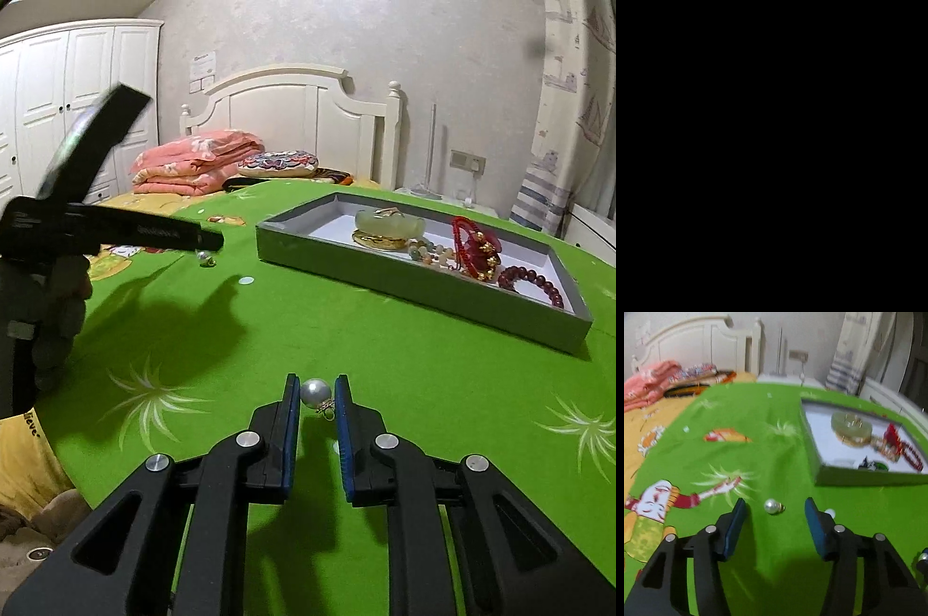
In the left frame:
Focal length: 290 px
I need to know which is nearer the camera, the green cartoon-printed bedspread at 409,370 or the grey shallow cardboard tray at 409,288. The green cartoon-printed bedspread.
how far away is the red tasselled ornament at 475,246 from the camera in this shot About 23.8 centimeters.
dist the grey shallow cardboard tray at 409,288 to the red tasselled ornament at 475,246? About 10.1 centimeters.
